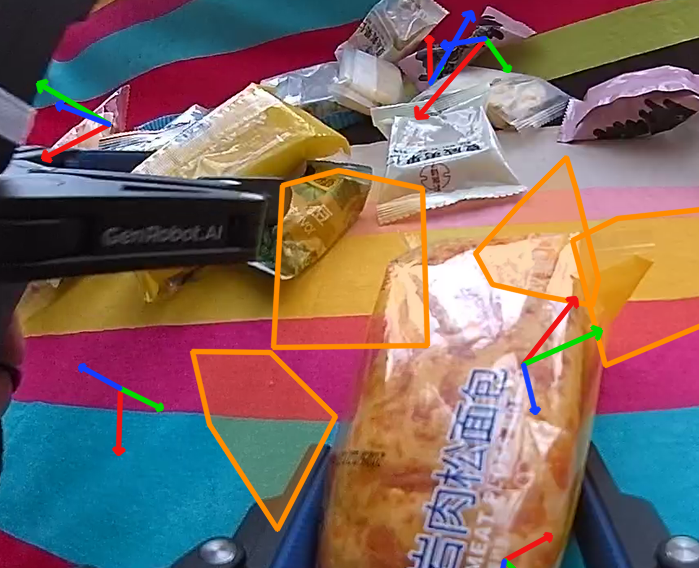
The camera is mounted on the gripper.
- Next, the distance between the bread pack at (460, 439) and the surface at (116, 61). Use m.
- 0.504 m
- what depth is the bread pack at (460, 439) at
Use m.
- 0.089 m
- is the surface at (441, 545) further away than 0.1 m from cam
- no
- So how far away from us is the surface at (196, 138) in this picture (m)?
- 0.224 m
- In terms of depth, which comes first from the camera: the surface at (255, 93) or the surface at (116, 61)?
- the surface at (255, 93)
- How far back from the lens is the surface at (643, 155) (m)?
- 0.208 m
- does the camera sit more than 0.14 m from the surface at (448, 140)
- yes
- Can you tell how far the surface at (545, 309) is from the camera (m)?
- 0.102 m
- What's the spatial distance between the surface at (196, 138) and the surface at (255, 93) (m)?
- 0.038 m
